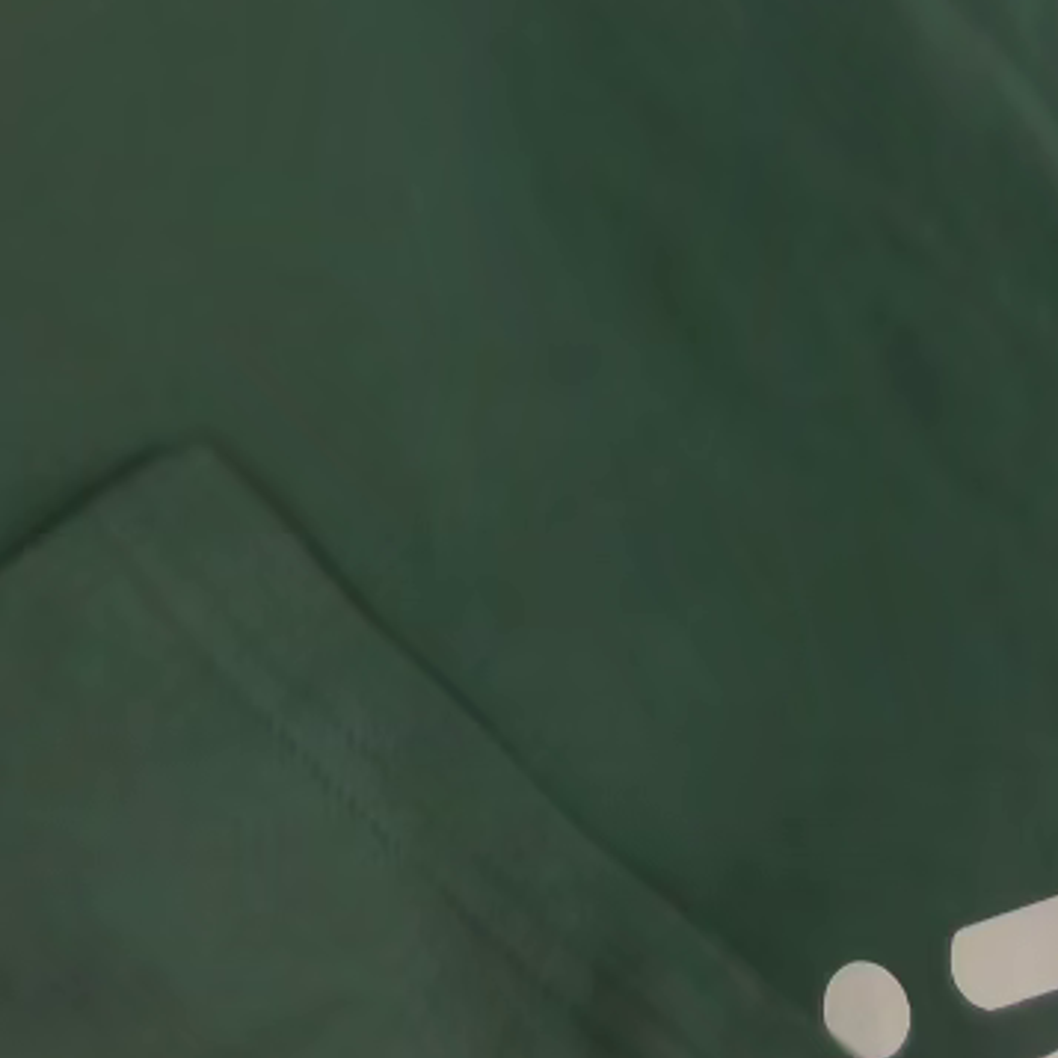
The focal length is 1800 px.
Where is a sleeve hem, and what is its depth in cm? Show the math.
Pixel: (345, 712)
Opposite edges: (390, 845), (494, 739)
Size in the image = √((494 − 390)² + (845 − 739)²) = 148 px
Actual size ≈ 2.1 cm
Depth = focal length × actual size / size in the image = 1800 × 2.1 / 148 = 25.5 cm
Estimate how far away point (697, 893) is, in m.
0.251
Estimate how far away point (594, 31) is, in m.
0.301
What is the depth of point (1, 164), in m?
0.265
